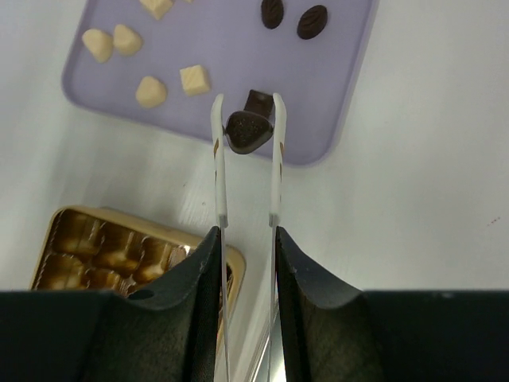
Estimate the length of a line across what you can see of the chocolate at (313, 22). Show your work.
True span ≈ 2.6 cm
Opposite edges: (301, 16), (324, 28)
Span in the image = sqrt((324 - 301)^2 + (28 - 16)^2) = 26 px
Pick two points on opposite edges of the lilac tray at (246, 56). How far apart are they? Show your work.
True span ≈ 31.7 cm
Opposite edges: (83, 13), (351, 87)
Span in the image = sqrt((351 - 83)^2 + (87 - 13)^2) = 278 px
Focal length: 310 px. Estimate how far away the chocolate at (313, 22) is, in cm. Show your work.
Distance from the camera = focal length * true span / span in the image = 310 * 2.6 / 26 = 31.0 cm
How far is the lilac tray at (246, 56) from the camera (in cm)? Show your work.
Distance from the camera = focal length * true span / span in the image = 310 * 31.7 / 278 = 35.3 cm
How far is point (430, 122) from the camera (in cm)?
30.7
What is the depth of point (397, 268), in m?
0.299
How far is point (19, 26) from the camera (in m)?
0.370
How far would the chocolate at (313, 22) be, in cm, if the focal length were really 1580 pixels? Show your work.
Distance from the camera = focal length * true span / span in the image = 1580 * 2.6 / 26 = 158.0 cm
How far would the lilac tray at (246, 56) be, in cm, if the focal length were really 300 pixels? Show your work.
Distance from the camera = focal length * true span / span in the image = 300 * 31.7 / 278 = 34.2 cm
